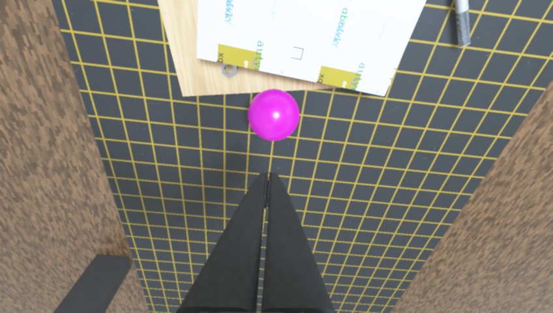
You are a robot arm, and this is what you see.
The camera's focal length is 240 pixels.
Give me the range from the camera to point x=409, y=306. Approximately 2046 millimeters
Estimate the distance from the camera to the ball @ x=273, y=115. Approximately 281 millimeters
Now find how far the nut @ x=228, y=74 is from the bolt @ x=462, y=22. Approximately 280 millimeters
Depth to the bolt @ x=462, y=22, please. Approximately 273 millimeters
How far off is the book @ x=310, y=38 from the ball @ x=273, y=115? Approximately 93 millimeters
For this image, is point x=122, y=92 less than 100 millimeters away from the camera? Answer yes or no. No
